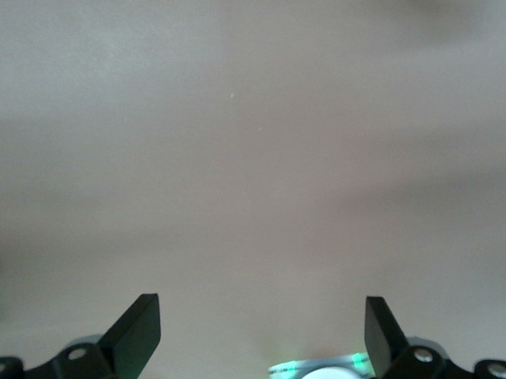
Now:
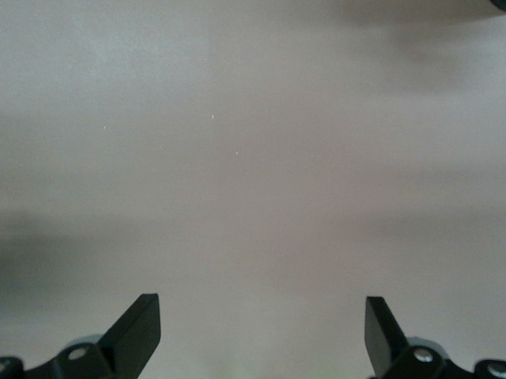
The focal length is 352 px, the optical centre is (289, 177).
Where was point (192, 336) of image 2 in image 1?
[236, 315]
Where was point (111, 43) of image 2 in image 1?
[121, 33]
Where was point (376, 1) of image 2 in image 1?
out of view
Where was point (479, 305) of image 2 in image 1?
out of view
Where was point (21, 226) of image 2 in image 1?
[56, 228]
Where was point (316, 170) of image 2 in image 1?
[341, 136]
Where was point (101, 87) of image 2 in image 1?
[117, 78]
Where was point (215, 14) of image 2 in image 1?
out of view
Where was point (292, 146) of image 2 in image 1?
[315, 115]
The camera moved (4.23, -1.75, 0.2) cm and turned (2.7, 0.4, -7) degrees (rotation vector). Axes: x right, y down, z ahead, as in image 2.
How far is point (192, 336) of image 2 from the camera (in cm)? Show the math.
Same point in image 1: (236, 315)
Lens distortion: small
Corrected for the turn = (236, 315) rotated by (-2.7, -0.4, 7) degrees = (215, 327)
Disparity in x = 215 - 192 = 23 px
Pixels from centre = 215 - 289 = -74 px
Depth = (focal length * move right - pixels from centre * move ahead) / disparity = (352 * 4.23 - (-74) * 0.2) / 23 = (1488.96 - (-14.8)) / 23 = 1503.76 / 23 = 65.4 cm
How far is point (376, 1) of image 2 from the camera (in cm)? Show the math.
Same point in image 1: out of view, so can't triangulate
Depth by eye ~ 51.1 cm
